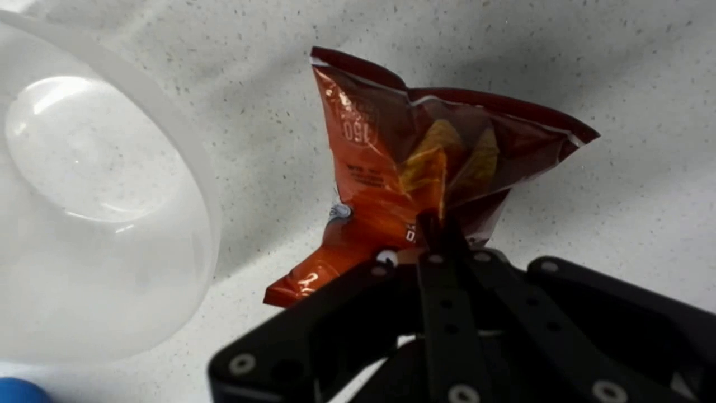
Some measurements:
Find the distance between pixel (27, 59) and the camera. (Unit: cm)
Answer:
About 23.7 cm
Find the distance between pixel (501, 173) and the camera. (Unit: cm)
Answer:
About 15.4 cm
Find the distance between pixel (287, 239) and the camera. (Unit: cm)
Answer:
About 31.7 cm
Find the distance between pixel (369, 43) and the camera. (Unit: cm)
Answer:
About 24.8 cm
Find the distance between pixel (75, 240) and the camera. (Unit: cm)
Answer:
About 29.5 cm
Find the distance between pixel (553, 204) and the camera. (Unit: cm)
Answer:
About 31.5 cm
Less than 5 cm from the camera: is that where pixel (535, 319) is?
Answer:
No
